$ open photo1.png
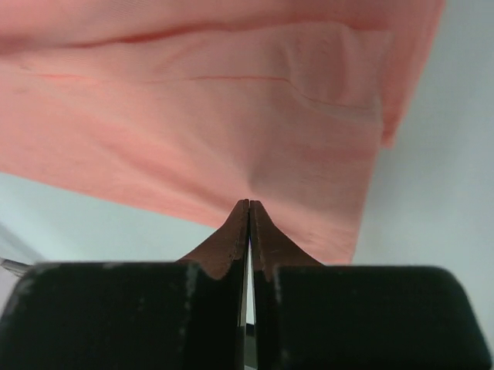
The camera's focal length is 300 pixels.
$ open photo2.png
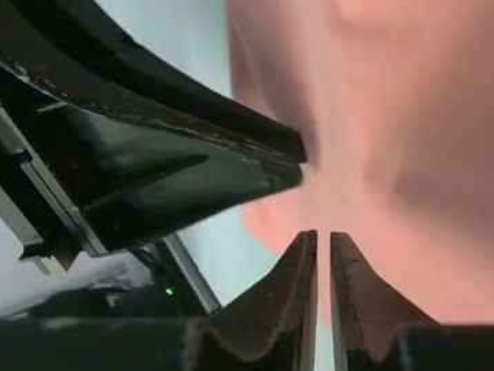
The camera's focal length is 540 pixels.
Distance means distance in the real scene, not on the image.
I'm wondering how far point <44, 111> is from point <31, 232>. 4.8 centimeters
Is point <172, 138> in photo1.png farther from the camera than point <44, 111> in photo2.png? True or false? false
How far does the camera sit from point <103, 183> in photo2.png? 21.7 centimeters
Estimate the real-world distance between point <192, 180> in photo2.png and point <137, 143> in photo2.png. 2.6 centimeters
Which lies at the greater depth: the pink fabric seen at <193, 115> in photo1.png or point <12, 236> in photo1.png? point <12, 236> in photo1.png
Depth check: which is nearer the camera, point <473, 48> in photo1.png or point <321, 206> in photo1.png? point <473, 48> in photo1.png
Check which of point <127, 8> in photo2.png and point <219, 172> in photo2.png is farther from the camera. point <127, 8> in photo2.png
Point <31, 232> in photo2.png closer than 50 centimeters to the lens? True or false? true
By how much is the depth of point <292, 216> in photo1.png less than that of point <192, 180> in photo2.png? 6.1 centimeters
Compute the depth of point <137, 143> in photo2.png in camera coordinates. 20.7 centimeters
